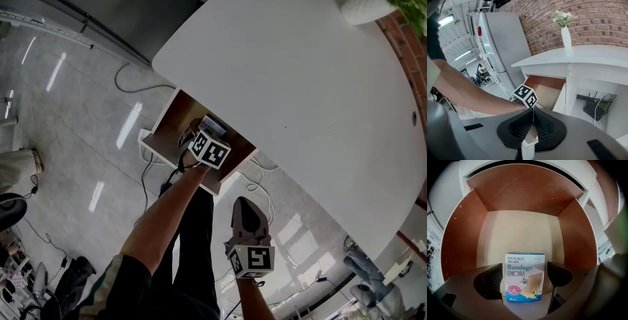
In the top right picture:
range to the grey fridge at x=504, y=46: 62.0 centimeters.
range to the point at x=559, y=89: 31.7 centimeters.
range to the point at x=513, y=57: 72.1 centimeters.
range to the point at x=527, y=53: 86.6 centimeters.
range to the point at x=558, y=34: 50.3 centimeters.
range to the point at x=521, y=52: 78.8 centimeters.
